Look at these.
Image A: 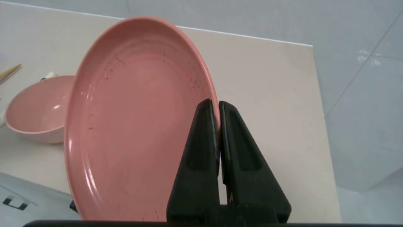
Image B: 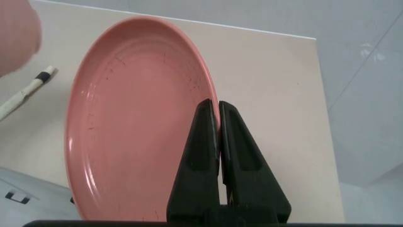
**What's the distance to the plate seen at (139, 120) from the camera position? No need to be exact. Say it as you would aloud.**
One hundred seventy-two millimetres.

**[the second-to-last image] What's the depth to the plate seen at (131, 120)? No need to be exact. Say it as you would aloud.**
One hundred ninety-three millimetres.

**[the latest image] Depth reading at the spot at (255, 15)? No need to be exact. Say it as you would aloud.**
Five hundred eighty-nine millimetres.

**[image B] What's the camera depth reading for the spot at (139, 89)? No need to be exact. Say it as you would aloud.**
One hundred seventy-four millimetres.

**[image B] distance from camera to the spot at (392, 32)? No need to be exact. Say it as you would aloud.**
Five hundred twenty-five millimetres.

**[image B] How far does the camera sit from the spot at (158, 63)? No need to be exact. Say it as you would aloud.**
One hundred sixty-two millimetres.

